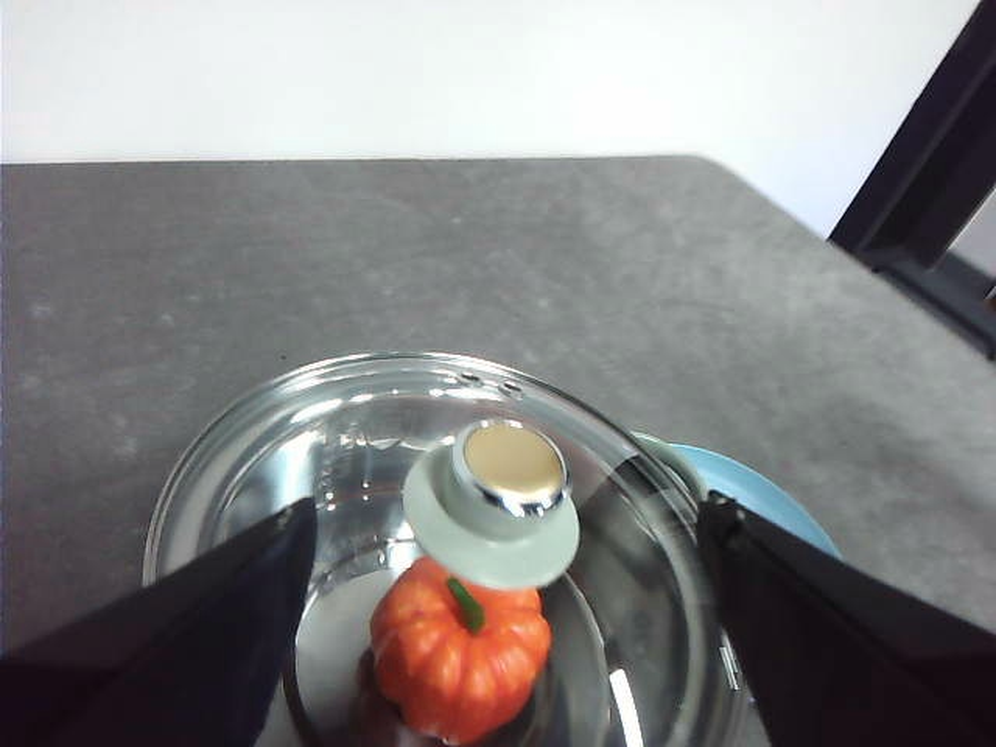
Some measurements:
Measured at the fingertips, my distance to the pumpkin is 19.2 cm.
